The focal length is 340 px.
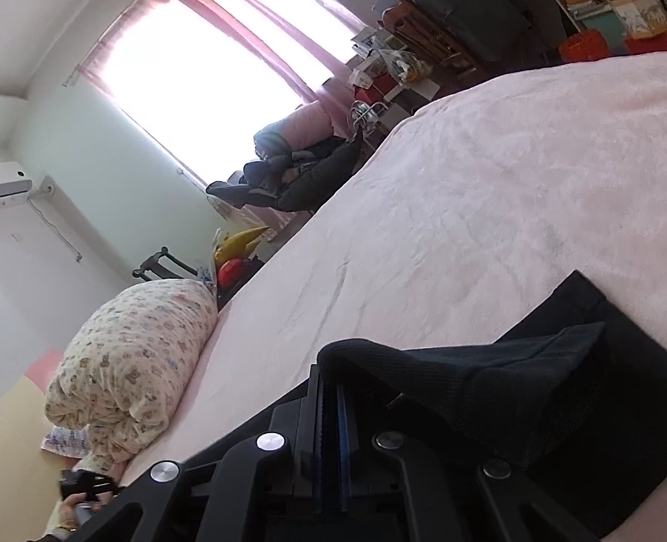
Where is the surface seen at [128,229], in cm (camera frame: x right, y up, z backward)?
(-165.1, 35.3, -241.0)

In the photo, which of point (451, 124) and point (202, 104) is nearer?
point (451, 124)

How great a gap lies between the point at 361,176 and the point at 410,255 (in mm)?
723

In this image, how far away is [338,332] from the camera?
1.481ft

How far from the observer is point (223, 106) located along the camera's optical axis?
7.242 ft

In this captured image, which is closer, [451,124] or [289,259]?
[451,124]

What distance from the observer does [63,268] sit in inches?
75.90

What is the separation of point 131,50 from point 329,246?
2591 millimetres

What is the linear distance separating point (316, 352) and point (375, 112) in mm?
1930

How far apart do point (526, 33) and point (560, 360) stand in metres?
2.045

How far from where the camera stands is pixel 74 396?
29.04 inches

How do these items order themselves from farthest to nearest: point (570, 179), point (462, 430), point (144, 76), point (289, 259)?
point (144, 76) → point (289, 259) → point (570, 179) → point (462, 430)

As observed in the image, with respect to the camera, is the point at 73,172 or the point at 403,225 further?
the point at 73,172

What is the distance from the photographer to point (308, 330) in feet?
1.765

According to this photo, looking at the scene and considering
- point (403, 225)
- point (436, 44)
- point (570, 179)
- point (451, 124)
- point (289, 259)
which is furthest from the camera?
point (436, 44)

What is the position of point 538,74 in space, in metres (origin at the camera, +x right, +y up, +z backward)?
(0.389, 0.381, -0.490)

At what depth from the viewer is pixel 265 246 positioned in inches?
88.62

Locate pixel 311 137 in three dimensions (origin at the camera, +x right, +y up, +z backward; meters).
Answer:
(-0.114, 0.699, -1.699)

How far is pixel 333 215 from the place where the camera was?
1.019 metres

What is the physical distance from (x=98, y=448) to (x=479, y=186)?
1188 mm

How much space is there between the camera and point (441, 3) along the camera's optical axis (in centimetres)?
123.1

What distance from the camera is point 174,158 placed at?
7.550ft

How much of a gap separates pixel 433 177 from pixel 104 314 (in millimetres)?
1069
